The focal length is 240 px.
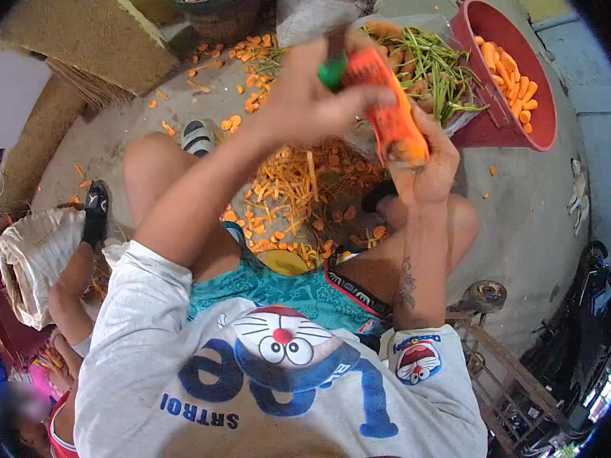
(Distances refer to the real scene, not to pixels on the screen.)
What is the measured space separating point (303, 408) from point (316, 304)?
0.764ft

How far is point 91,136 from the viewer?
2.166ft

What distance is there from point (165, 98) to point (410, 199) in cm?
90.8

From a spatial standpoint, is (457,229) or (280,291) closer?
(457,229)

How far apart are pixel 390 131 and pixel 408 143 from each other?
21 millimetres

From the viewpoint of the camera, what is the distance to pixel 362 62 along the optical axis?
0.517ft

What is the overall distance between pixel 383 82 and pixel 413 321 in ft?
1.065

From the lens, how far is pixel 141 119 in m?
0.686

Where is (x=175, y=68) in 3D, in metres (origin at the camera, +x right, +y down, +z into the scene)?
(-0.490, -0.627, 0.644)

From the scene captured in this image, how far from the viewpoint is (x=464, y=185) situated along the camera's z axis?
877mm

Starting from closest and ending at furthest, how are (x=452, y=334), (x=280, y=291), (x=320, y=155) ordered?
(x=452, y=334) < (x=280, y=291) < (x=320, y=155)

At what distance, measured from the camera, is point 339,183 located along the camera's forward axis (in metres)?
0.807

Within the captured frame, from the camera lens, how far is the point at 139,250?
0.222m

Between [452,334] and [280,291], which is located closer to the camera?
[452,334]

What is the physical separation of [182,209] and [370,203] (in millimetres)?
707

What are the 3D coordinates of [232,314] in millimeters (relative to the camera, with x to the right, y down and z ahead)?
(-112, 134, 337)

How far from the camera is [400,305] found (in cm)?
33.5

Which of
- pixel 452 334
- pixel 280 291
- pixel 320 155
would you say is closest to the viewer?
pixel 452 334

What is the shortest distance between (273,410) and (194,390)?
7.8 centimetres

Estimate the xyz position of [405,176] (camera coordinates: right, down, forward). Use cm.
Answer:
(11.8, -6.1, 25.3)

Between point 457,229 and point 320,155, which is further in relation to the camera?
point 320,155

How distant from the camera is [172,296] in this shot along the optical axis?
0.223 metres

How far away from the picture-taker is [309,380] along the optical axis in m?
0.220
